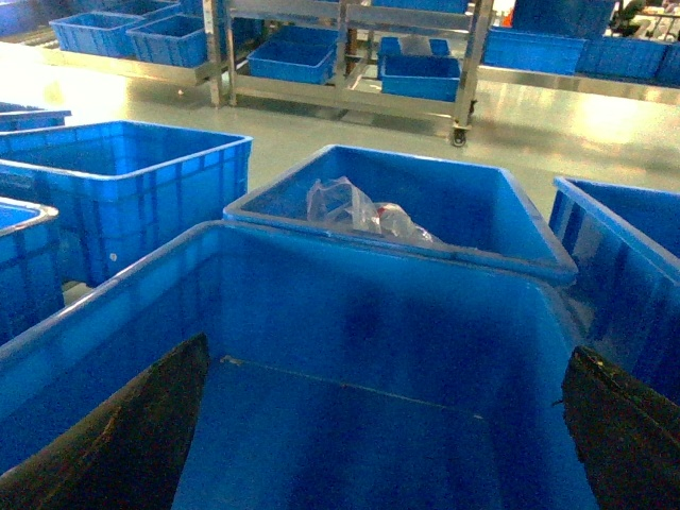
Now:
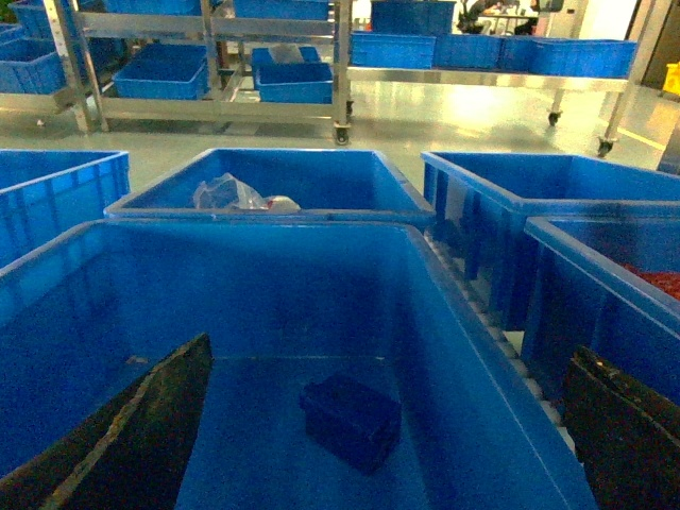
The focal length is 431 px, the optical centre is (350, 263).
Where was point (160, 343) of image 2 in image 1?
[254, 349]
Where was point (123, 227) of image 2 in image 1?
[239, 232]
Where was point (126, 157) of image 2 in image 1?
[250, 143]
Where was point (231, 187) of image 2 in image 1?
[345, 190]
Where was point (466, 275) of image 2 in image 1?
[591, 332]
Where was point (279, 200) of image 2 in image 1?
[391, 208]
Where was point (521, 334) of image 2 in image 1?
hidden
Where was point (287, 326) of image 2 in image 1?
[383, 360]
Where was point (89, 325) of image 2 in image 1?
[193, 325]
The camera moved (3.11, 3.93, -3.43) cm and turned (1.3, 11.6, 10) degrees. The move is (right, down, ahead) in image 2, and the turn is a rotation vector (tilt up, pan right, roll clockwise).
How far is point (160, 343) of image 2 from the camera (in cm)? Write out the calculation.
Match in image 1: (254, 349)
Lens distortion: small
Without the rotation = (254, 349) rotated by (-1.3, -11.6, -10) degrees = (175, 390)
Shift in y = 390 − 343 = 47 px
Pixels from centre = 390 − 263 = 127 px
Depth = (focal length × move down − pixels from centre × move ahead) ÷ shift = (431 × 3.93 − 127 × (-3.43)) ÷ 47 = (1693.83 − (-435.61)) ÷ 47 = 2129.44 ÷ 47 = 45.3 cm
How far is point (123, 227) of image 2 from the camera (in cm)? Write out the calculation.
Match in image 1: (239, 232)
Lens distortion: small
Without the rotation = (239, 232) rotated by (-1.3, -11.6, -10) degrees = (137, 269)
Shift in y = 269 − 227 = 42 px
Pixels from centre = 269 − 263 = 6 px
Depth = (focal length × move down − pixels from centre × move ahead) ÷ shift = (431 × 3.93 − 6 × (-3.43)) ÷ 42 = (1693.83 − (-20.58)) ÷ 42 = 1714.41 ÷ 42 = 40.8 cm
